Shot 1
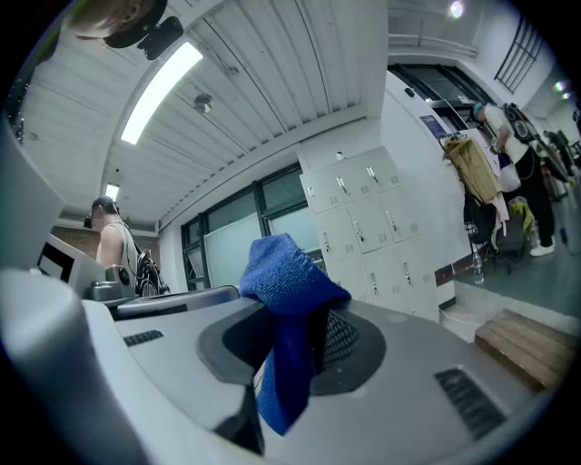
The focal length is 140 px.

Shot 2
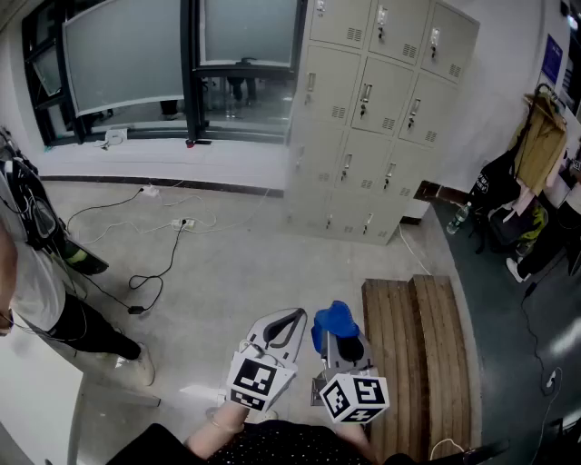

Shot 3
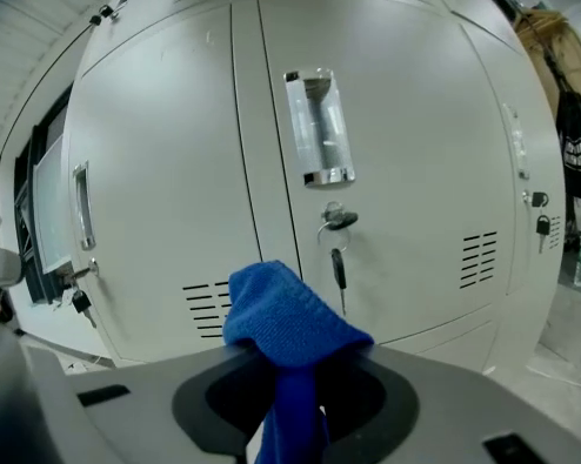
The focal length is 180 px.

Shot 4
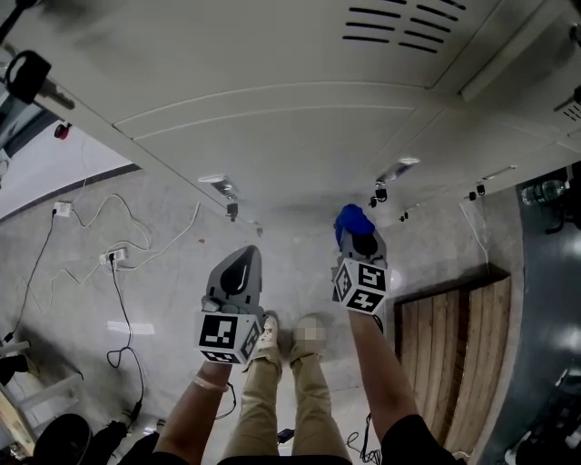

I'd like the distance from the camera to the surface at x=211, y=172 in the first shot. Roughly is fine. It's about 2.4 meters away.
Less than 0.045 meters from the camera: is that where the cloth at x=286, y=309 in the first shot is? no
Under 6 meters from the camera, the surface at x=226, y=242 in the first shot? yes
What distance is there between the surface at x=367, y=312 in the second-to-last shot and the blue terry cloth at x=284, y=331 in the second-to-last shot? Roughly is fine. approx 0.1 meters
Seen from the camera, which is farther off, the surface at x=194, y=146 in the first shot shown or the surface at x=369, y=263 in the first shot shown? That's the surface at x=194, y=146 in the first shot shown.
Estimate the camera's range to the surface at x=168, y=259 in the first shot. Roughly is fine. Looks like 3.0 meters.
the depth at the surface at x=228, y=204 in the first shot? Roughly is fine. Approximately 2.9 meters.
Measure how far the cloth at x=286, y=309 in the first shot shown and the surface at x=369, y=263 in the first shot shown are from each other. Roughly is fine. Estimated: 1.2 meters.
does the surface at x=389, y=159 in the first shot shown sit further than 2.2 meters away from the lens no
